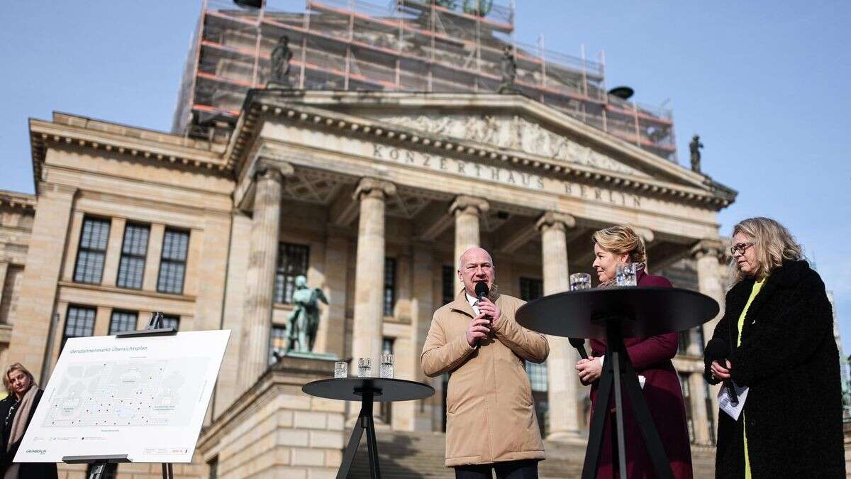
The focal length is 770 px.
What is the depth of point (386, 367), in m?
6.150
